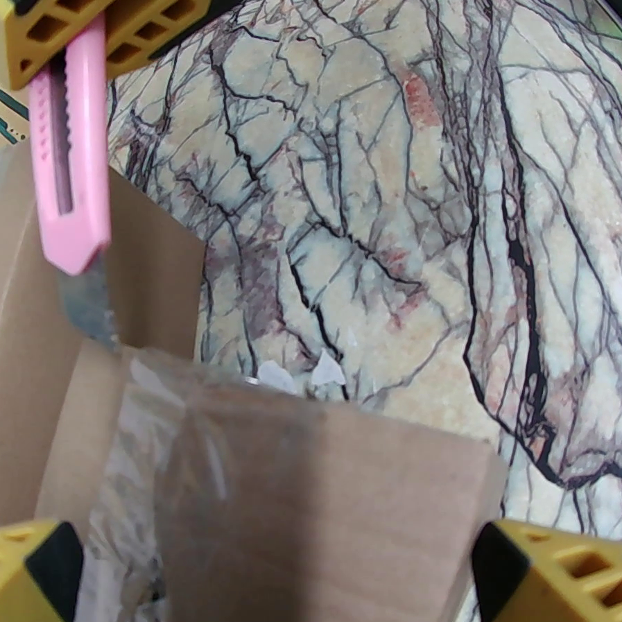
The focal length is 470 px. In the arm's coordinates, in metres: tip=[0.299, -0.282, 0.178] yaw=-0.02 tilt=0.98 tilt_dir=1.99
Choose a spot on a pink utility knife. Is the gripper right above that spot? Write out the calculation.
Pink utility knife: at (73, 170)
Going straight down, the gripper lands at: (424, 506)
Gap right in the image ~ -0.034 m
Gap up in the image ~ 0.087 m
Image right, in the arm's axes = (cos(yaw), sin(yaw)) = (cos(-0.02), sin(-0.02)) = (1.000, -0.020)
Image up, in the arm's axes = (-sin(yaw), cos(yaw)) = (0.020, 1.000)
Move = gap right * image right + gap up * image up = -0.034 * (1.000, -0.020) + 0.087 * (0.020, 1.000) = (-0.032, 0.088) m
Goal = tip + move = (0.299, -0.282) + (-0.032, 0.088) = (0.267, -0.194) m
Distance to move = sqrt((-0.032)**2 + 0.088**2) = 0.094 m
Lined up (within 0.02 m)? 0.094 >= 0.02, so no
